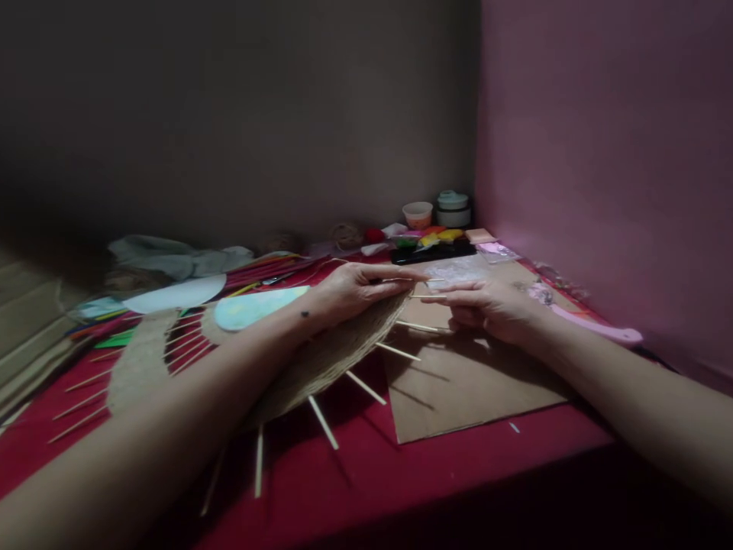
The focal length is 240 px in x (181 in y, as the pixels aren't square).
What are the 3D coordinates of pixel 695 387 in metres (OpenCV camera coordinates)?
(0.227, 0.106, 0.123)

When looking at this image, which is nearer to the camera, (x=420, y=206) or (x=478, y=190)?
(x=478, y=190)

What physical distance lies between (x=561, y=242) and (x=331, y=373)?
1.121 ft

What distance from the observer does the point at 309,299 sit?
8.76 inches

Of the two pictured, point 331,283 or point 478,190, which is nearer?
point 331,283

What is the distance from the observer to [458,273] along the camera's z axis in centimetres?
37.7

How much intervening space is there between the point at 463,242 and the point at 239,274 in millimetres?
439

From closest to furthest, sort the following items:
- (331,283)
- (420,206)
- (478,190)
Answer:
1. (331,283)
2. (478,190)
3. (420,206)

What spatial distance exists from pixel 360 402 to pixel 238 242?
47.5 centimetres

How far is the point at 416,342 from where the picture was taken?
0.28 metres

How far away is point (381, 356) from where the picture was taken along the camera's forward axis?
0.27 m

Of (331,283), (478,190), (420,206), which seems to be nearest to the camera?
(331,283)

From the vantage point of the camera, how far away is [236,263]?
1.810ft

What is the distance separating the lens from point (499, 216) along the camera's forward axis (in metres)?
0.41

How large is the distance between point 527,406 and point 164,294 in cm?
54.9

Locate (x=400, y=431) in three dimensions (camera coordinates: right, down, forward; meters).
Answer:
(0.031, 0.179, 0.207)

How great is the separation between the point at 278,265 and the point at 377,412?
39.3 centimetres

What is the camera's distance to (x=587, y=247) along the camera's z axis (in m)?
0.25

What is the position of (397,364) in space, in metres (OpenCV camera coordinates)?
(0.035, 0.128, 0.260)

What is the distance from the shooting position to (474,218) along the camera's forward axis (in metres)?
0.50

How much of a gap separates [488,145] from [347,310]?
16.59 inches

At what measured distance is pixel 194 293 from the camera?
1.544 feet
